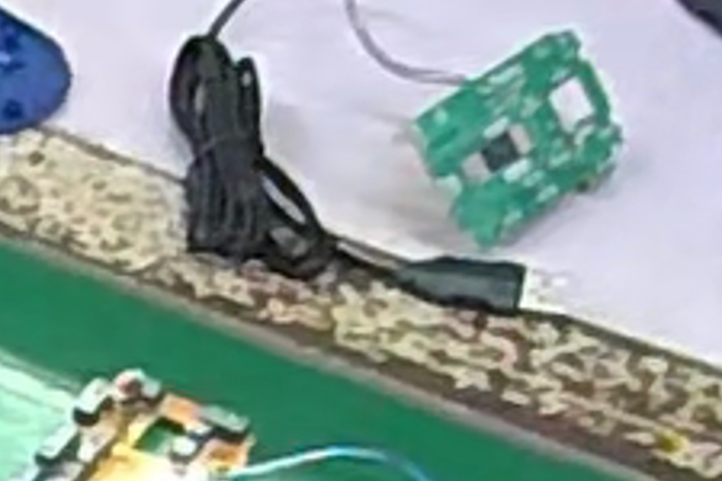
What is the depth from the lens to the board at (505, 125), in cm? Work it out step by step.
Edge pixels: (436, 186), (605, 86)
True size parallel to the image plane ≈ 6.0 cm
Size in pixels = √((605 − 436)² + (186 − 86)²) = 196 px
Focal length ≈ 1920 px
Depth = focal length × true size / size in pixels = 1920 × 6.0 / 196 = 58.8 cm
